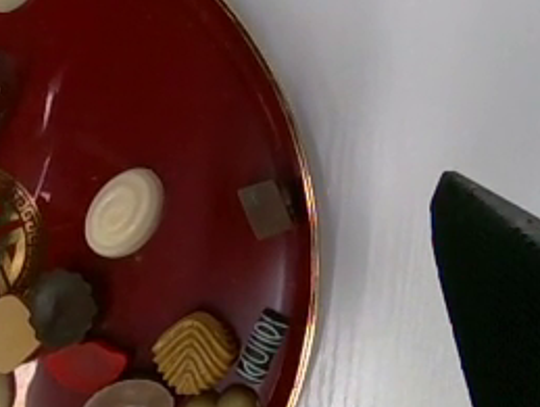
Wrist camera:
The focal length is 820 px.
What's the spatial distance between pixel x=399, y=209 and the round dark-red plate located at x=153, y=65?
4.5 inches

For this image, determine the depth of the round dark-red plate located at x=153, y=65.
13.0 inches

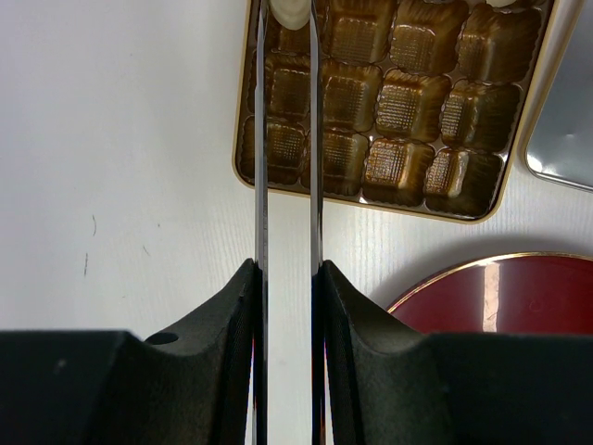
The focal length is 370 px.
What's the spatial distance between the tin located at x=398, y=102 and pixel x=523, y=180?
4.7 inches

For this image, determine the depth of the tin located at x=398, y=102.
10.6 inches

